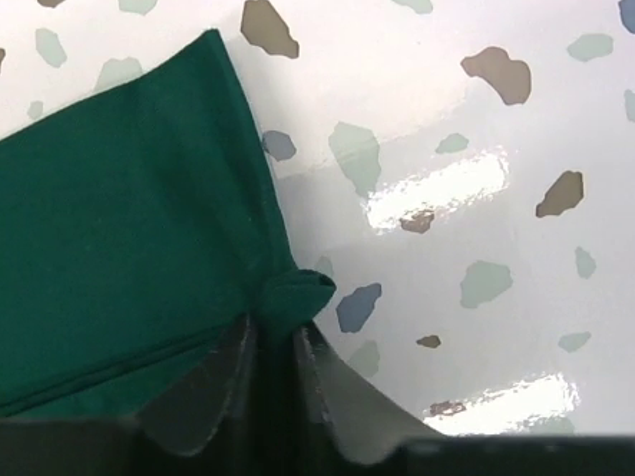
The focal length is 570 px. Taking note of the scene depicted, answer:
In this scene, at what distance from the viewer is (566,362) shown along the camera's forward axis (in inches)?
6.21

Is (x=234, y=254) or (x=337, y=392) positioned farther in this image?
(x=234, y=254)

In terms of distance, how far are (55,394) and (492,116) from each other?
14.2 cm

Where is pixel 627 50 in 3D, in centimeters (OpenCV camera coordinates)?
(8.2, -5.0, 15.6)

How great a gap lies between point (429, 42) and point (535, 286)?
2.83 inches

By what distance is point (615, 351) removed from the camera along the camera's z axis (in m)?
0.158

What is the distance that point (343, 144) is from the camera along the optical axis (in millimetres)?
155

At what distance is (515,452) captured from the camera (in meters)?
0.033

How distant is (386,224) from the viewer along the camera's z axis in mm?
156

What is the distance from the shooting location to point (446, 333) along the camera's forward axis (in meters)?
0.157

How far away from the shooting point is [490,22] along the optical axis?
15.5cm

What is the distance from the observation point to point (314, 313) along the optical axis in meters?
0.147

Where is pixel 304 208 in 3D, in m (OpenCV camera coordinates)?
(-0.004, -0.008, 0.156)

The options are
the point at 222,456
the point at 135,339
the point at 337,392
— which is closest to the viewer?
the point at 222,456

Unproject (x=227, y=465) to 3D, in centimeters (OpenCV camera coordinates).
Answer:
(-1.1, 2.8, 6.9)

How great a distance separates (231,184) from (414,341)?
6.6 cm

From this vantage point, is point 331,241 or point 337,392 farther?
point 331,241

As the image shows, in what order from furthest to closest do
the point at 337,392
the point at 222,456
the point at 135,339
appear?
the point at 135,339
the point at 337,392
the point at 222,456

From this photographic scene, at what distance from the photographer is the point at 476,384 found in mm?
157

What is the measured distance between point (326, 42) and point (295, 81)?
0.013 metres

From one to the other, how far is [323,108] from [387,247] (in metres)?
0.042

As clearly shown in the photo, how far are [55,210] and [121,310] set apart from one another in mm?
33
